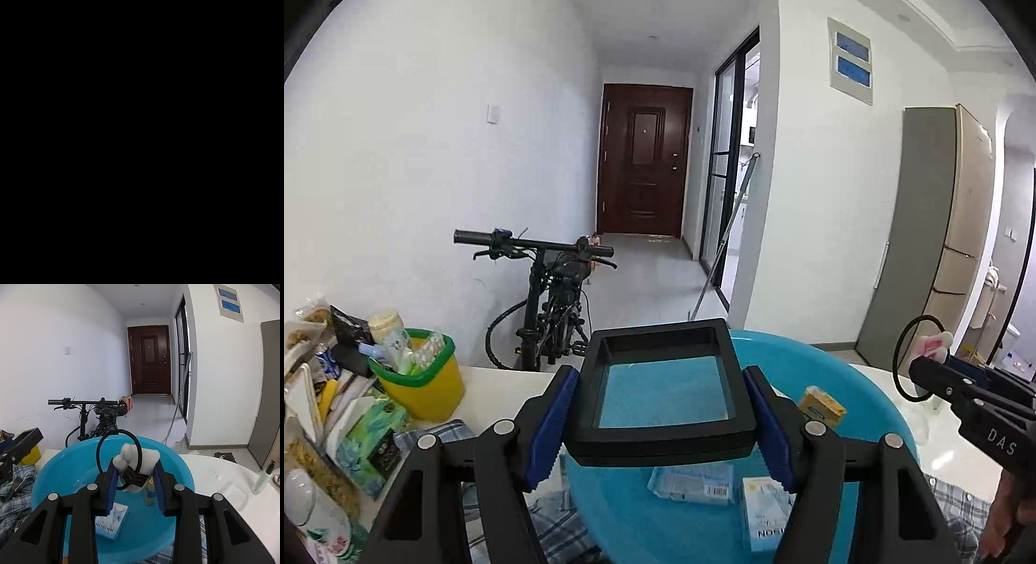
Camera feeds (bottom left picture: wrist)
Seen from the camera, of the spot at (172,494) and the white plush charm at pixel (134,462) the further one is the white plush charm at pixel (134,462).
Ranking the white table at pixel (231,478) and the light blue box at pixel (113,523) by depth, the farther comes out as the white table.
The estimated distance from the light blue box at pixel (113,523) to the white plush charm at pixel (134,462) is 7.9 inches.
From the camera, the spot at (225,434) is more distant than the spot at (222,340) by 18.8 inches.
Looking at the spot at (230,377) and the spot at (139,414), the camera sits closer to the spot at (230,377).
